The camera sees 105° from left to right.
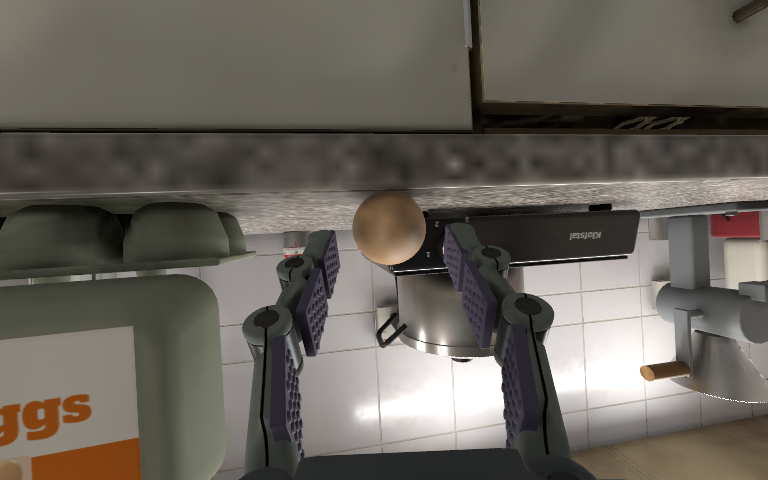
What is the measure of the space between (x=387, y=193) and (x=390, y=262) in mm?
37

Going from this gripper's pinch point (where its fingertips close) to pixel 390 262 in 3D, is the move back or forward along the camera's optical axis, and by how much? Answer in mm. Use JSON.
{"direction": "forward", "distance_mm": 21}

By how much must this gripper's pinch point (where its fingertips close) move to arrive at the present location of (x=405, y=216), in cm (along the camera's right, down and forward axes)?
(0.6, -2.2, 0.2)

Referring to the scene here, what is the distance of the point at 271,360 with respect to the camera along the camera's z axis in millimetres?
80

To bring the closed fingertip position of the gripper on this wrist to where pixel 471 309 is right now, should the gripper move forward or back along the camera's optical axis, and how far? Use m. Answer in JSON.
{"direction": "back", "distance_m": 0.027}

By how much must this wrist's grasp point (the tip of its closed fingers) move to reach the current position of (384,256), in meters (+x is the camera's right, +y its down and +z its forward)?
(-0.004, -0.002, 0.014)

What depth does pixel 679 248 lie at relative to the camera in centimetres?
53.8

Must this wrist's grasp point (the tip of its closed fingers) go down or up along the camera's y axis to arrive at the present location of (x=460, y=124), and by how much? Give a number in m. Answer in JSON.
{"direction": "up", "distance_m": 0.079}

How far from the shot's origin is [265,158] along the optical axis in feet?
0.466

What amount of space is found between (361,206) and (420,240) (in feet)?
0.118

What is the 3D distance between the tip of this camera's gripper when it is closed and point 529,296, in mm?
62

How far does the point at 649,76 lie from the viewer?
19.5 centimetres

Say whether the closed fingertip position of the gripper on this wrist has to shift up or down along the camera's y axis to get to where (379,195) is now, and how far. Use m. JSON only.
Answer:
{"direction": "up", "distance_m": 0.034}

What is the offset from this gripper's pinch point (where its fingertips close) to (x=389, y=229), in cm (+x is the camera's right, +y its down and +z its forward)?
(-0.1, -1.6, 0.0)

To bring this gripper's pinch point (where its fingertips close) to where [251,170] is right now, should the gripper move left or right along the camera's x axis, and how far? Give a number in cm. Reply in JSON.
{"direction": "left", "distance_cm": 6.7}

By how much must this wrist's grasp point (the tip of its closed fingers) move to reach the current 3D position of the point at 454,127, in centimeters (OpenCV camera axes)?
(3.7, -7.7, 3.4)

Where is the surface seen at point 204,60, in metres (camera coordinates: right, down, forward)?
(-0.092, -0.092, 0.152)

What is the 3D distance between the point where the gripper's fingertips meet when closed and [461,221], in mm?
175

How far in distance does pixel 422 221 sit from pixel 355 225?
0.115 feet

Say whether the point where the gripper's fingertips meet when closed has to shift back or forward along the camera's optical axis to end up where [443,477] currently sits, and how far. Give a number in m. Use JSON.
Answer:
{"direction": "back", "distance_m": 0.094}
